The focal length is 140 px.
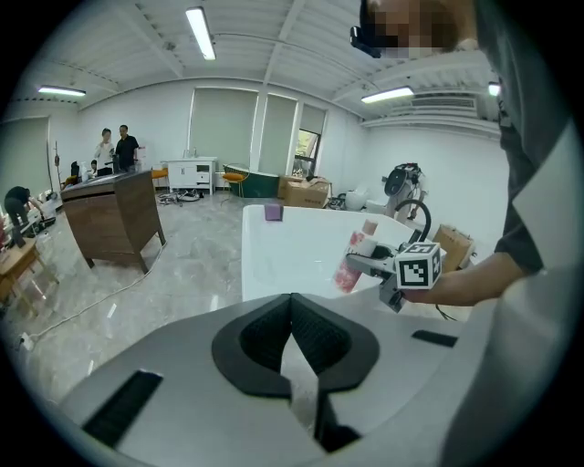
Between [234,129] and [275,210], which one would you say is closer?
[275,210]

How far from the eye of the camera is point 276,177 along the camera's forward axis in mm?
2884

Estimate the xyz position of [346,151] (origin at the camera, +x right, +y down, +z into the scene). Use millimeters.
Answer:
(1580, -2370, 3556)

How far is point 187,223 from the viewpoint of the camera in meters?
1.470

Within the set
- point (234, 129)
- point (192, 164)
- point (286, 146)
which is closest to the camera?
point (192, 164)

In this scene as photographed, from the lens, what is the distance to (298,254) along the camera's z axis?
2.817ft

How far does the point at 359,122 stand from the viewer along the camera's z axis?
10.538ft

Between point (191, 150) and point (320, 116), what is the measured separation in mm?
3238

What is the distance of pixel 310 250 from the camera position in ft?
2.894

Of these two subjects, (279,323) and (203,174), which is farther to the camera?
(203,174)

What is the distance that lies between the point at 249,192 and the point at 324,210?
2.106 metres

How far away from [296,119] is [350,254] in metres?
3.735

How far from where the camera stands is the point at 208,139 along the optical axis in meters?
2.333

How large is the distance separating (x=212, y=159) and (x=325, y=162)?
9.309 feet

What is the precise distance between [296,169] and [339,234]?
313.4 cm

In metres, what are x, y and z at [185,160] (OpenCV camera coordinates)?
(-2.004, -1.359, 2.021)

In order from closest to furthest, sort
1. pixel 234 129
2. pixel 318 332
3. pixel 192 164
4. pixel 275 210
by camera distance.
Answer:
pixel 318 332 < pixel 275 210 < pixel 192 164 < pixel 234 129

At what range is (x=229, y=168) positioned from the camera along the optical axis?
230.9 cm

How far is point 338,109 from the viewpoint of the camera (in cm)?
287.2

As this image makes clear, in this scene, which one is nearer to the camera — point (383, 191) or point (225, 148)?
point (225, 148)

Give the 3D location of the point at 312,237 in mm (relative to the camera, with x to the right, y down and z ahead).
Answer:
(133, 36, 906)

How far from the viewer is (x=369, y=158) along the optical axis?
3586mm

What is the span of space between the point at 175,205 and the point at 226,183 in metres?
1.330
